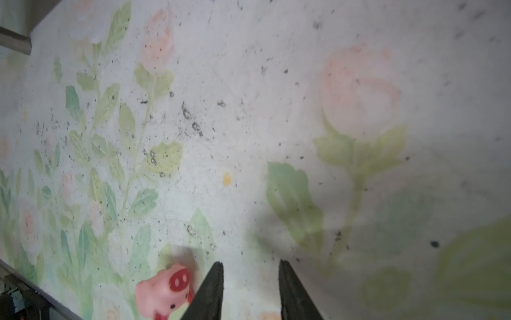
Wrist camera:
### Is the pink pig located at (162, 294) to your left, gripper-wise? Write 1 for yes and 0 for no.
1

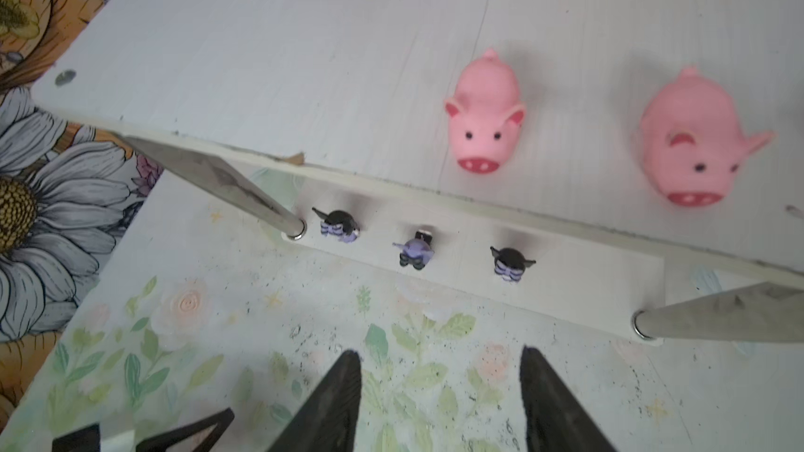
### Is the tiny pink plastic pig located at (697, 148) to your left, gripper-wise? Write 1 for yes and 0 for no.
0

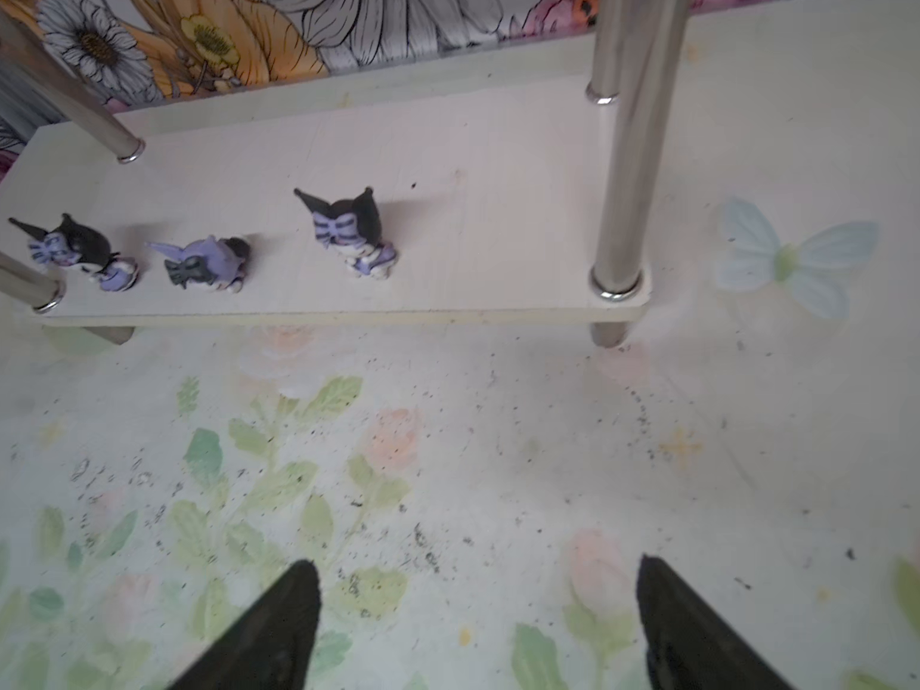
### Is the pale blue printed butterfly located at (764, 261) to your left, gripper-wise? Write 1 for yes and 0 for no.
0

